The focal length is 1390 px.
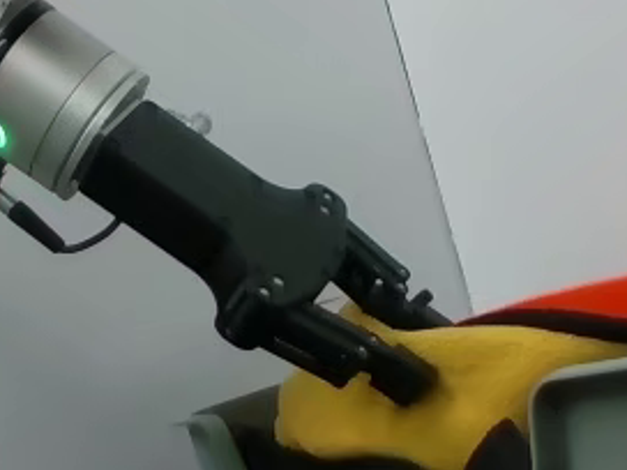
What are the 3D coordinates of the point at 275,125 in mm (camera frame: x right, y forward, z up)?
(-24, 894, 70)

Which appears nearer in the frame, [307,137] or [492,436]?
[492,436]

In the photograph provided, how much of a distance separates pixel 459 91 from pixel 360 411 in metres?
0.390

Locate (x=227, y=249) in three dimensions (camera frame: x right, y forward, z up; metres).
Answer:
(-0.032, 0.511, -0.005)

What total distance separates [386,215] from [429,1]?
0.137 metres

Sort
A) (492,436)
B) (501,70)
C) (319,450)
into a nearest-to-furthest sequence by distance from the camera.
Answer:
1. (492,436)
2. (319,450)
3. (501,70)

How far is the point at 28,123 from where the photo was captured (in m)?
0.512

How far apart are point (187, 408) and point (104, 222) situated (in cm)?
12.4

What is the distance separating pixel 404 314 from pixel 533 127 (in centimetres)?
29.9

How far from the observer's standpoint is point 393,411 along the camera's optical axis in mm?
514

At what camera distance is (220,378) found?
852mm

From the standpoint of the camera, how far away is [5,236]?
809 millimetres

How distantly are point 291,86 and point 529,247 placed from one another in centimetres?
18.4

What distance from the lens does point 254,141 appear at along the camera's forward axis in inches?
34.89

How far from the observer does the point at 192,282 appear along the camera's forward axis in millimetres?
853

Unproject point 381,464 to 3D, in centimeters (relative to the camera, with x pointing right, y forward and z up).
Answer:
(2.6, 51.9, -8.6)

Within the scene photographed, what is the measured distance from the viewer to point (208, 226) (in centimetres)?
51.2

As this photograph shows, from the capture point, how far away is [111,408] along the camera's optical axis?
0.822 m

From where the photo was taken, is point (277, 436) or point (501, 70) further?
point (501, 70)

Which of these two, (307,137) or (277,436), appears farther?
(307,137)

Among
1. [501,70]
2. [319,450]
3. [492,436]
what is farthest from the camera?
[501,70]

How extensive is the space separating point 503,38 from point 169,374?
27.9 cm

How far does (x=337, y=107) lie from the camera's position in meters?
0.914
